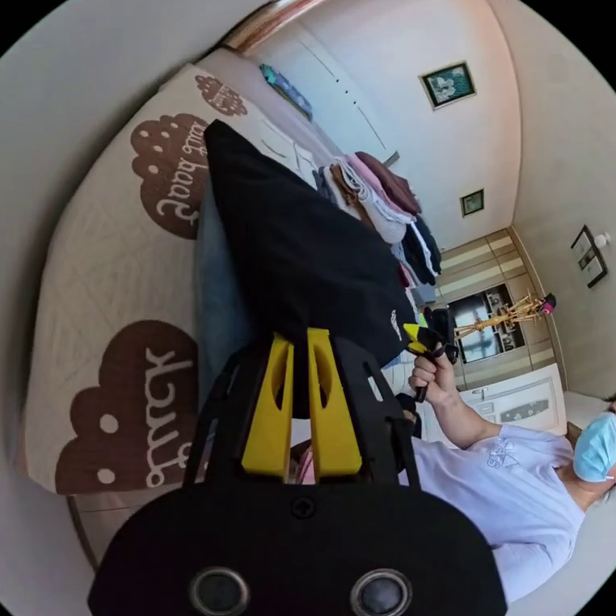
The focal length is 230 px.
Query: Between the surface at column 351, row 445 and the surface at column 333, row 466, how far is it, in cm?
Result: 1.0 centimeters
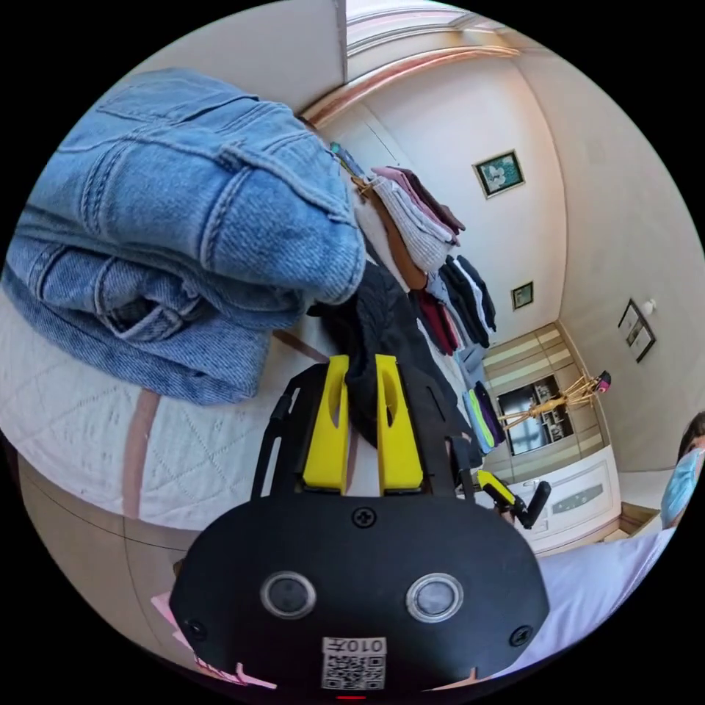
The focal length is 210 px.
Query: Between the surface at column 203, row 410 and the surface at column 307, row 329, how far is it, in cm?
Result: 17.2 centimeters
